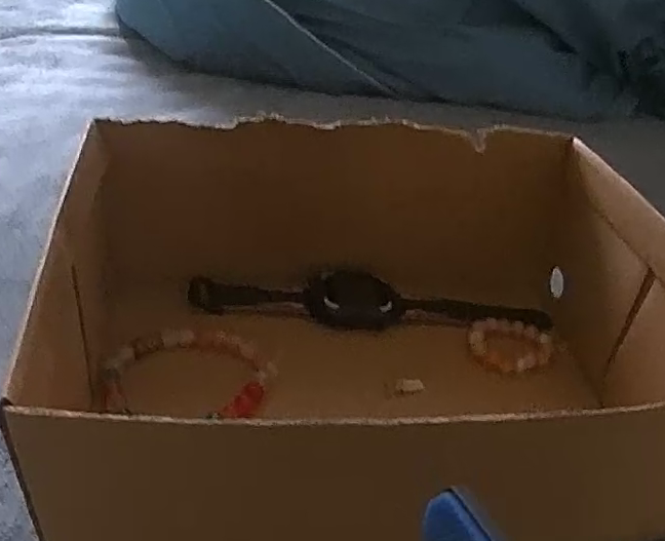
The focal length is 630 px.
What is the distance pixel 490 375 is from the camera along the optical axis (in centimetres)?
36.0

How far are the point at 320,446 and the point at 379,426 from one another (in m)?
0.017

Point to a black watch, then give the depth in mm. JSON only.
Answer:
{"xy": [352, 298], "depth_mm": 378}

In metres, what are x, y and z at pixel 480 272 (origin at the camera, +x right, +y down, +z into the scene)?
(0.102, 0.000, 0.425)

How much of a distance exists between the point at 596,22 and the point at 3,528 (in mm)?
766

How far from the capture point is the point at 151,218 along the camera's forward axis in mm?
358

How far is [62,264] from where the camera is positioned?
0.230 meters

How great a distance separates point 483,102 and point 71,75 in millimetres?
470

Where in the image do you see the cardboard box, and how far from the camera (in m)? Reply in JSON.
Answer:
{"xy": [367, 506], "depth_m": 0.193}

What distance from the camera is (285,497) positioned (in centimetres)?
18.3

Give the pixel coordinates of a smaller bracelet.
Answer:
[511, 347]

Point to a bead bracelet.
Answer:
[193,368]

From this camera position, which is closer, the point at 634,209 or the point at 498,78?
the point at 634,209

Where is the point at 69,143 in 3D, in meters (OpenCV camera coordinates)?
(-0.224, -0.115, 0.508)

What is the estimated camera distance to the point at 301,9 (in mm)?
651

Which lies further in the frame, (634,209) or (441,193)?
(441,193)

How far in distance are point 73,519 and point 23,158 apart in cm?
38.6

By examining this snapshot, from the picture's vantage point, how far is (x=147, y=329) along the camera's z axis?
35.0cm

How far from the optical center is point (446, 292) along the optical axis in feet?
1.375

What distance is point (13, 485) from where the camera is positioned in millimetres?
247

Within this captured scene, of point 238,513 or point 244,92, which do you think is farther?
point 244,92
